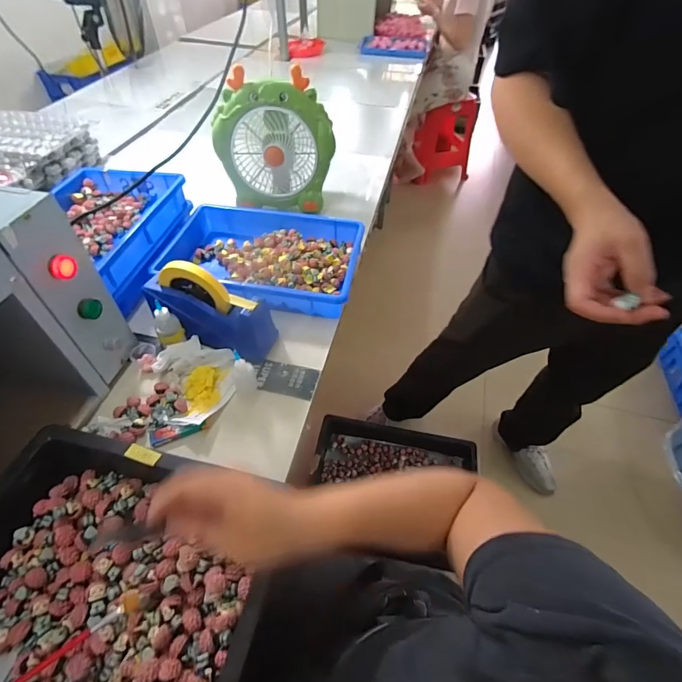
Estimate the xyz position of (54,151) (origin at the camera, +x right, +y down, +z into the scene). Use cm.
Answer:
(-60.1, -39.7, 79.9)

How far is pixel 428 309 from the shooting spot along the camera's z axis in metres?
2.163

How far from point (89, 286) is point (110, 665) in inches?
16.80

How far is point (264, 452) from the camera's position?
0.529m

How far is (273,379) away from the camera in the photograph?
614mm

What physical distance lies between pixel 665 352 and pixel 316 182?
5.241 feet

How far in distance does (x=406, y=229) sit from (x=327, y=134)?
1457 mm

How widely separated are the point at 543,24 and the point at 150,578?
2.459 feet

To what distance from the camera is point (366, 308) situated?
7.606 ft

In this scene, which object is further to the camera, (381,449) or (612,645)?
(381,449)

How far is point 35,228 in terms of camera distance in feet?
1.390

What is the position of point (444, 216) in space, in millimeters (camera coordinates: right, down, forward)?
(610, -733, 2241)

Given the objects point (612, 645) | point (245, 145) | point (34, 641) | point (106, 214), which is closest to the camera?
point (612, 645)

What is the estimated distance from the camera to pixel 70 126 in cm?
84.4

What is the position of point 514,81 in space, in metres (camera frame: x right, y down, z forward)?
(0.223, -0.333, 0.489)

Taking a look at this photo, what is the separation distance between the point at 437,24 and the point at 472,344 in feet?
7.569

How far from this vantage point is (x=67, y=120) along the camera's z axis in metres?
0.850

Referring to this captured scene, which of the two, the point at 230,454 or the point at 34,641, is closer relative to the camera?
the point at 34,641

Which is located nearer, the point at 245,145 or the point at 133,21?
the point at 245,145

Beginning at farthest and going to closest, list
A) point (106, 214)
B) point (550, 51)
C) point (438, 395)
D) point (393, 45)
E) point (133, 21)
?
point (393, 45), point (133, 21), point (438, 395), point (106, 214), point (550, 51)

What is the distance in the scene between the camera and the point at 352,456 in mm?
1157

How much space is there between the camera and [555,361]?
1057 mm

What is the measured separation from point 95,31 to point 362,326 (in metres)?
1.791
